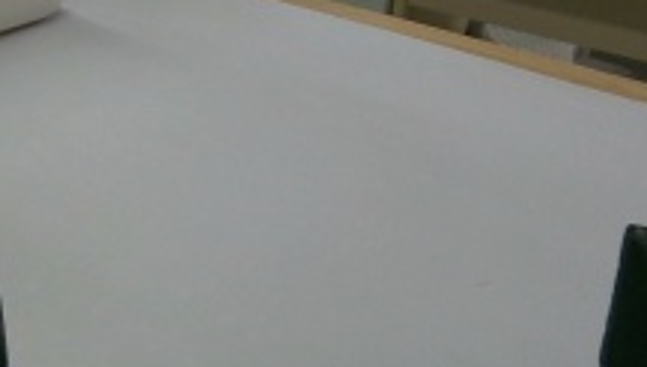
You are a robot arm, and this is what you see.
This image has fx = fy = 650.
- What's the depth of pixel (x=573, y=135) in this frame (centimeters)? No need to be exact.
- Roughly 36 cm from the viewpoint.
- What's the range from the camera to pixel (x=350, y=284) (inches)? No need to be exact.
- Pixel (x=350, y=284) sits about 9 in away.
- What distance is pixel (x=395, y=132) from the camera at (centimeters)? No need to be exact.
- 34 cm or so.
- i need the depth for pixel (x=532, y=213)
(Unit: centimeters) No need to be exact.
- 29 cm from the camera.
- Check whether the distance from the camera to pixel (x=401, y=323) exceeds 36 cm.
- Nope.
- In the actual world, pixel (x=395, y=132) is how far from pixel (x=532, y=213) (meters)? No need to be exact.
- The distance is about 0.08 m.
